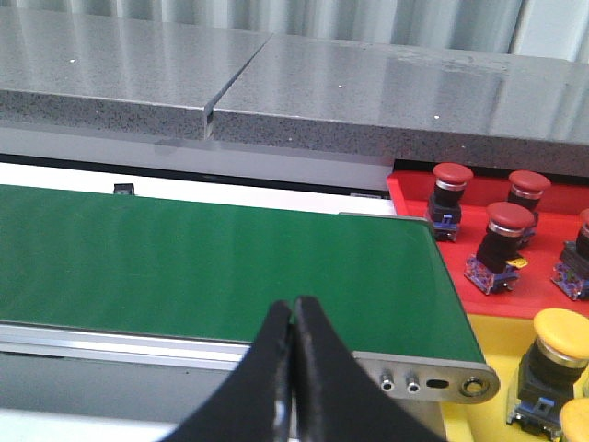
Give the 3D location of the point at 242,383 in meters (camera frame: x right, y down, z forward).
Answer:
(-0.008, 0.029, 0.076)

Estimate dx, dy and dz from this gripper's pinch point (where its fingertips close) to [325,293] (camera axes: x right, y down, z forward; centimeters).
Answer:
(1.9, 2.0, 17.1)

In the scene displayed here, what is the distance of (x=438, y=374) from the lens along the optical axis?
0.798 ft

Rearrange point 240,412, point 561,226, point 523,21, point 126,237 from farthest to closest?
1. point 523,21
2. point 561,226
3. point 126,237
4. point 240,412

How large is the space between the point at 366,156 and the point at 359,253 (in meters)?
0.233

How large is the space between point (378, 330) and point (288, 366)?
0.189 m

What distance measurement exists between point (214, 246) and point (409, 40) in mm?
907

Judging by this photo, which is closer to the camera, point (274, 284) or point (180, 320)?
point (180, 320)

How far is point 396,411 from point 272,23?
1.101 m

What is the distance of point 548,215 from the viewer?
0.545m

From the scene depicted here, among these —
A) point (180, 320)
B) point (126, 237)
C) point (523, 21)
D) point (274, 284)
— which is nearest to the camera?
point (180, 320)

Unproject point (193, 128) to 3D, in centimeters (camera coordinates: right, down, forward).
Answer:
(-11.2, -9.4, 52.1)

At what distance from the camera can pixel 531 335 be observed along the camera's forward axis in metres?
0.338

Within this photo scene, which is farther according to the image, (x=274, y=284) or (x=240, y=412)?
(x=274, y=284)

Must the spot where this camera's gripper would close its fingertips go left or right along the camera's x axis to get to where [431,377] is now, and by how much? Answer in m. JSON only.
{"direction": "right", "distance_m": 0.072}

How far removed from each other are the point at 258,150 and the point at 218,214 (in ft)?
0.664

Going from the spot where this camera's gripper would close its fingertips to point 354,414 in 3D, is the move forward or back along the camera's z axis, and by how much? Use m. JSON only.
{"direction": "back", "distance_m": 0.050}

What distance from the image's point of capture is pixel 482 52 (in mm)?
1007

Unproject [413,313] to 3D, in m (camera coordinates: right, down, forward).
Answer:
(0.075, 0.063, 0.278)

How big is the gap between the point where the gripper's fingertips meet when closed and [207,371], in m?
0.156

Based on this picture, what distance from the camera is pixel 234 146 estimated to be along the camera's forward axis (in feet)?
1.800

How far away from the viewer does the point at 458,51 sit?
39.72 inches

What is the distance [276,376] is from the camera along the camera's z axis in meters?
0.078

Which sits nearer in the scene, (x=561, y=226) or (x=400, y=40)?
(x=561, y=226)

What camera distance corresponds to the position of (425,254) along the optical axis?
0.336 meters

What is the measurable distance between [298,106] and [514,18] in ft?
2.429

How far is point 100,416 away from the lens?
27.9cm
